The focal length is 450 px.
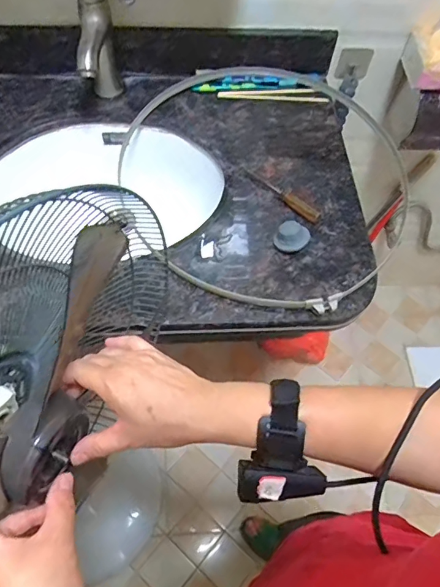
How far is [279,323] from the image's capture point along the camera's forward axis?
58.6 centimetres

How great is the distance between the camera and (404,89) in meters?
0.815

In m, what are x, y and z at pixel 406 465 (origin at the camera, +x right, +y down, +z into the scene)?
(0.137, 0.126, 0.329)

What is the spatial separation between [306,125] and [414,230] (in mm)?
825

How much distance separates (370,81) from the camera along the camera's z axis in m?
0.862

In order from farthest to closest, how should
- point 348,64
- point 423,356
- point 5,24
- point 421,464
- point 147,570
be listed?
point 423,356 > point 147,570 > point 348,64 > point 5,24 > point 421,464

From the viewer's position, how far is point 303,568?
0.346 meters

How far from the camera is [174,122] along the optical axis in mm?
765

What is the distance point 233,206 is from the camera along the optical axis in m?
0.681

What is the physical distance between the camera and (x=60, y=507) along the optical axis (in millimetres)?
336

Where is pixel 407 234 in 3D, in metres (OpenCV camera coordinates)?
(0.618, -0.193, 1.477)

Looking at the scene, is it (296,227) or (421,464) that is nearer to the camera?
(421,464)

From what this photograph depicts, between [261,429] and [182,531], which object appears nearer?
[261,429]

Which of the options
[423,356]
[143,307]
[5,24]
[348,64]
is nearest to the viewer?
[143,307]

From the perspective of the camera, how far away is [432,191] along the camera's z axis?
48.69 inches

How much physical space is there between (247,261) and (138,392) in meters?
0.320

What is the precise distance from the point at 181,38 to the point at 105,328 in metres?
0.525

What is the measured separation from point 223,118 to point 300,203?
218 mm

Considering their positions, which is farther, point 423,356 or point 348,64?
point 423,356

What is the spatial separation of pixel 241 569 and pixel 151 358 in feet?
3.313

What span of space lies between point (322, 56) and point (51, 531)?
0.816 m

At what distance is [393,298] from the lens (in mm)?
1622

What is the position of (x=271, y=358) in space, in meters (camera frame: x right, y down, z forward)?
(0.172, 0.214, 1.488)
